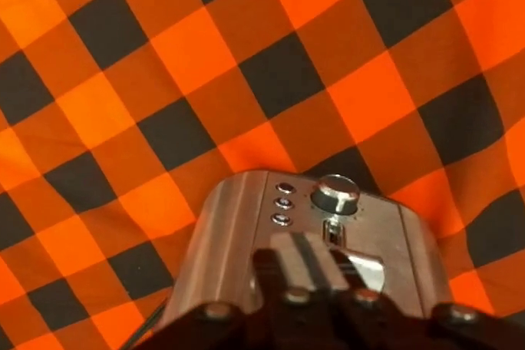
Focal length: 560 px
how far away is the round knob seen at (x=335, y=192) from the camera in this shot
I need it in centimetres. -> 32.4
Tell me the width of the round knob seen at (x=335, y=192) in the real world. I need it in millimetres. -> 25
